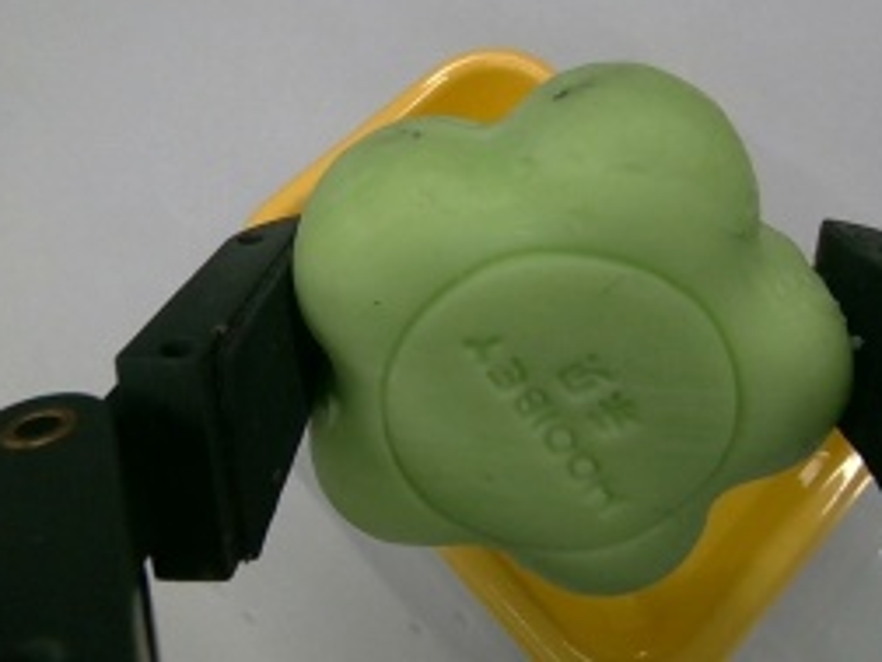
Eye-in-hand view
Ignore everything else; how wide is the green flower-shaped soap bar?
Approximately 2.2 inches.

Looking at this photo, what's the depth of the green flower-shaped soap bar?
Approximately 2.8 inches.

